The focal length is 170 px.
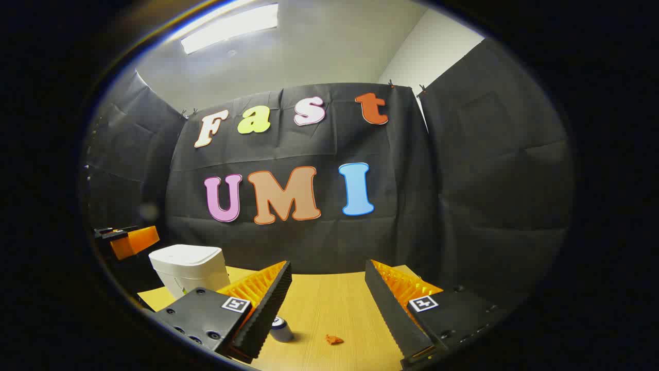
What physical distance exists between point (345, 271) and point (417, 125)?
1112 mm

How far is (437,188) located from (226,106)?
1655 millimetres

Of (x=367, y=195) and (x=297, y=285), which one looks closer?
(x=297, y=285)

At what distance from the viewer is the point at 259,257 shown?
87.7 cm

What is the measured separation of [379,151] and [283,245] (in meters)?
0.797

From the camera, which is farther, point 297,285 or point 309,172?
point 309,172

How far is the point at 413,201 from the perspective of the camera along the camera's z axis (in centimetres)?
85.6

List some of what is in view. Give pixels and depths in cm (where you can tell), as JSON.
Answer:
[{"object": "crumpled paper", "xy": [334, 339]}, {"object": "can", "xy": [281, 329]}, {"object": "bin", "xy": [190, 268], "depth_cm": 26.4}, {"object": "desk", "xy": [329, 299], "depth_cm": 59.8}]

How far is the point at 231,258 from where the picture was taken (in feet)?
2.891

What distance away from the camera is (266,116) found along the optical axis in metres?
0.939

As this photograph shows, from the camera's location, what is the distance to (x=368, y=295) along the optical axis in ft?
1.952

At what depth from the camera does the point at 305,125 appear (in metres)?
0.922

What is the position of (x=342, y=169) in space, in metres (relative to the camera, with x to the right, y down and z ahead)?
(0.099, -0.200, 0.886)

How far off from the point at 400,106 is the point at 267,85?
1.618m

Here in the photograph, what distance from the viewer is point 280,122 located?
0.922 meters

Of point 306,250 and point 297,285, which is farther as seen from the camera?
point 306,250

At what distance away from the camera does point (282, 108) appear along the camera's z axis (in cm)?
93.8

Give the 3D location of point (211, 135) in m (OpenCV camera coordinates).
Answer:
(-0.822, -0.553, 0.938)
